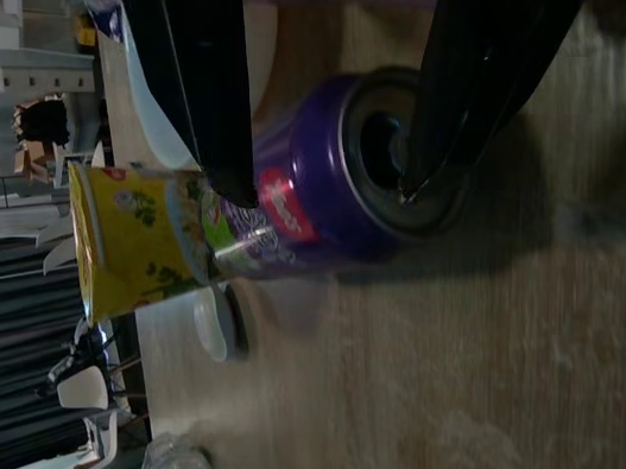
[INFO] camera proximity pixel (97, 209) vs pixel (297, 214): pixel (297, 214)
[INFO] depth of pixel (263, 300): 11.5 in
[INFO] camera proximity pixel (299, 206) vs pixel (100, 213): pixel (299, 206)
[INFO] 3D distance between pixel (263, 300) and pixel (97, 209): 4.5 in
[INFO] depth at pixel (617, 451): 4.8 in
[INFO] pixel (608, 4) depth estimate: 4.3 in
